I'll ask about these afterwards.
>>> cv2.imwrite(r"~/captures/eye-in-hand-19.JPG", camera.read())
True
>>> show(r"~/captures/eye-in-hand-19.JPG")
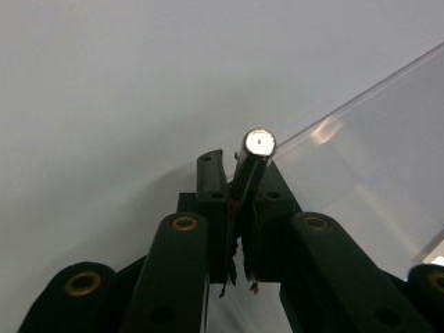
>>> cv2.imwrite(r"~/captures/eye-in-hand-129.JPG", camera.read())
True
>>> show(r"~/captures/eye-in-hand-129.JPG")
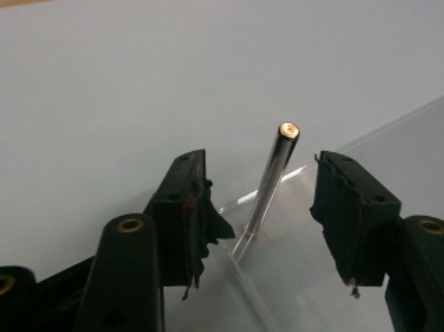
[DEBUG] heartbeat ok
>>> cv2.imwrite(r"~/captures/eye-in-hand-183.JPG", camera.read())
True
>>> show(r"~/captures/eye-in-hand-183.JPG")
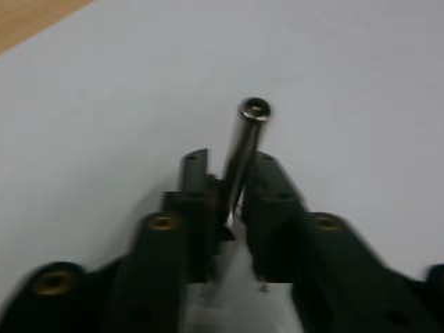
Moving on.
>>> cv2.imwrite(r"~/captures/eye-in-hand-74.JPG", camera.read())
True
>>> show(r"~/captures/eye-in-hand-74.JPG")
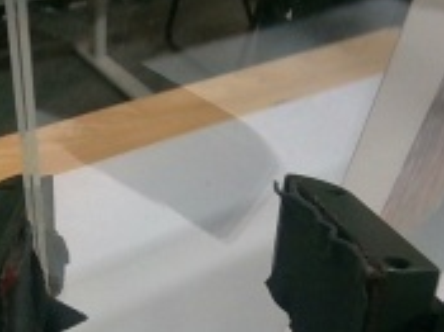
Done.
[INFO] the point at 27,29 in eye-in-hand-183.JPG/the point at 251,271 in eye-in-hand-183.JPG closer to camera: The point at 251,271 in eye-in-hand-183.JPG
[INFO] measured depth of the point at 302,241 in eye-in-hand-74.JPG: 10 centimeters
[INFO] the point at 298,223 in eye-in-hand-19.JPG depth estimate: 7 centimeters
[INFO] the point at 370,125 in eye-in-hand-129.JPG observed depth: 18 centimeters
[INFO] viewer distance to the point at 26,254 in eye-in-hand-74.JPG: 8 centimeters
